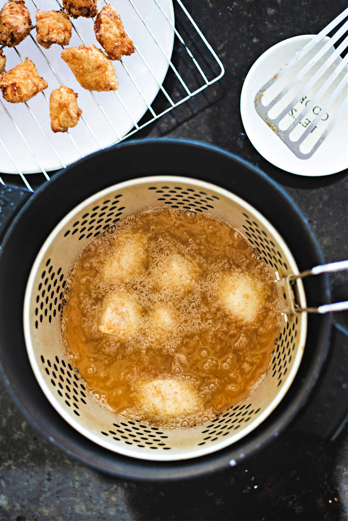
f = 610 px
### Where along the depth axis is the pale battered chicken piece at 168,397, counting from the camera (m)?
Roughly 0.468 meters.

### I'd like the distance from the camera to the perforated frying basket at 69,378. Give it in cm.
Looks like 45.8 centimeters.

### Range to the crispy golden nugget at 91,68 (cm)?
46.4 centimeters or so.

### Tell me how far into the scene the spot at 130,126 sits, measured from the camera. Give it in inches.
19.0 inches or so.

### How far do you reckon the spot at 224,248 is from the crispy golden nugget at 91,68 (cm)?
Looks like 17.4 centimeters.

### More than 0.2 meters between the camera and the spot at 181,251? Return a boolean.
true

